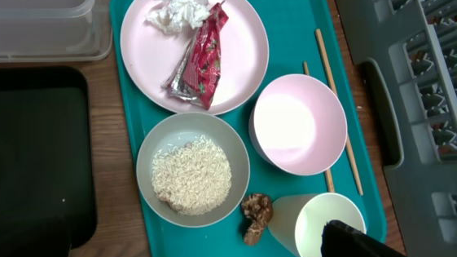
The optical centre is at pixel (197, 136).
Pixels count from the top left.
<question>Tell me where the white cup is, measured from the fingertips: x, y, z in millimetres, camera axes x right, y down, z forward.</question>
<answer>(92, 59, 159)</answer>
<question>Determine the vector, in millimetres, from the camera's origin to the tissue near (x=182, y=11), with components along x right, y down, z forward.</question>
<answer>(-17, -150, 319)</answer>
